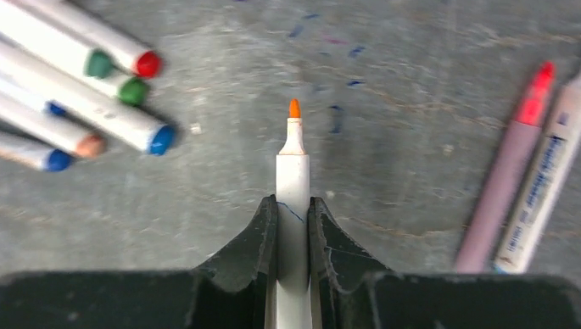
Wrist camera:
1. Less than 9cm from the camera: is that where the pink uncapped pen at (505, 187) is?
no
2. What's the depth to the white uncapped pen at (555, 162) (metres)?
About 0.149m from the camera.
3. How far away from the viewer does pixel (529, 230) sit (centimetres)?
Roughly 15.7cm from the viewpoint.
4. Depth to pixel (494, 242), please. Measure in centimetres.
I'd say 17.0cm.
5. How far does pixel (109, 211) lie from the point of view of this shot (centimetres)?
Depth: 19.9cm.
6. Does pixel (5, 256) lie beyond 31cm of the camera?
no
